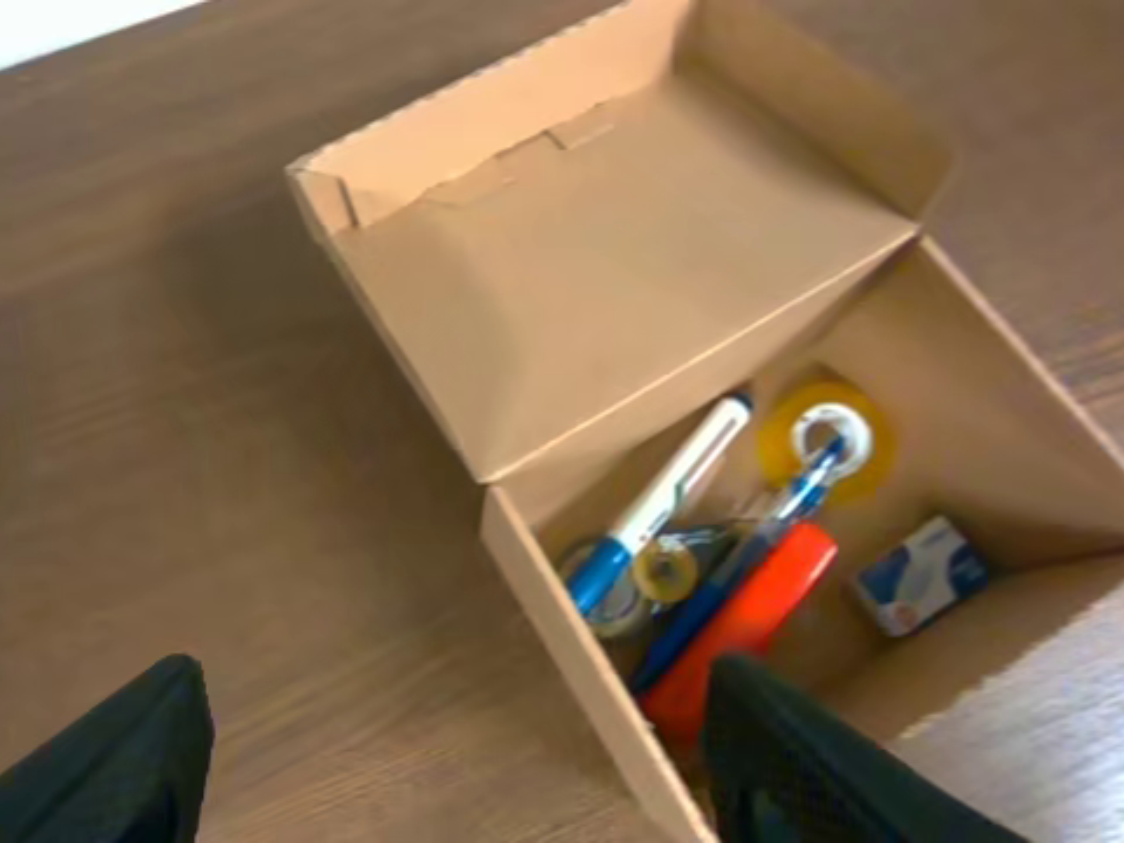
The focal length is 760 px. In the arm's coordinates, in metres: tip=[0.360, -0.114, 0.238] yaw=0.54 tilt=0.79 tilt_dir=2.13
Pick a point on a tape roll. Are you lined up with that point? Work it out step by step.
Tape roll: at (825, 406)
Going straight down, the gripper lands at: (474, 688)
Error right in the picture ≈ 0.161 m
Error up in the picture ≈ 0.123 m
Picture right, in the arm's axes = (cos(yaw), sin(yaw)) = (cos(0.54), sin(0.54)) = (0.858, 0.514)
Picture up, in the arm's axes = (-sin(yaw), cos(yaw)) = (-0.514, 0.858)
Move = error right × picture right + error up × picture up = 0.161 × (0.858, 0.514) + 0.123 × (-0.514, 0.858) = (0.075, 0.188) m
Goal = tip + move = (0.360, -0.114) + (0.075, 0.188) = (0.435, 0.074) m
Length of the move = √(0.075² + 0.188²) = 0.202 m
Lined up (within 0.02 m)? 0.202 ≥ 0.02, so no
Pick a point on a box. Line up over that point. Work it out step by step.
Box: at (617, 230)
Going straight down, the gripper lands at: (474, 688)
Error right in the picture ≈ 0.056 m
Error up in the picture ≈ 0.171 m
Picture right, in the arm's axes = (cos(yaw), sin(yaw)) = (cos(0.54), sin(0.54)) = (0.858, 0.514)
Picture up, in the arm's axes = (-sin(yaw), cos(yaw)) = (-0.514, 0.858)
Move = error right × picture right + error up × picture up = 0.056 × (0.858, 0.514) + 0.171 × (-0.514, 0.858) = (-0.040, 0.176) m
Goal = tip + move = (0.360, -0.114) + (-0.040, 0.176) = (0.320, 0.062) m
Length of the move = √((-0.040)² + 0.176²) = 0.180 m
Lined up already (within 0.02 m)? 0.180 ≥ 0.02, so no
